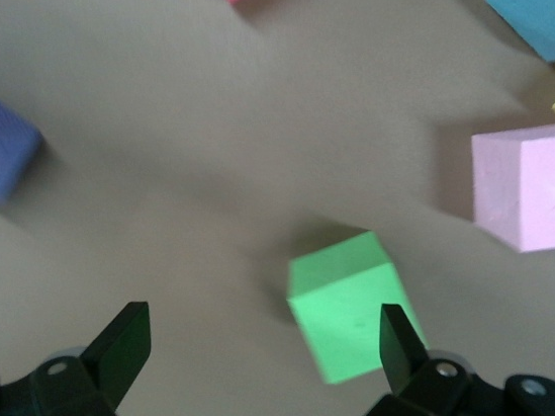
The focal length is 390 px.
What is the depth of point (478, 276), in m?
0.280
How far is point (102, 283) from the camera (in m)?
0.288
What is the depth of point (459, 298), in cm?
28.3
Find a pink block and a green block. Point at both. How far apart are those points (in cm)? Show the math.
Pink block: pixel (541, 177), depth ~ 20.9 cm
Green block: pixel (343, 281), depth ~ 21.9 cm
Difference across the image ~ 12.1 cm
Depth difference = 21.9 - 20.9 = 1.0 cm
Total distance = sqrt(difference across the image**2 + depth difference**2) = sqrt(12.1**2 + 1.0**2) = 12.1 cm
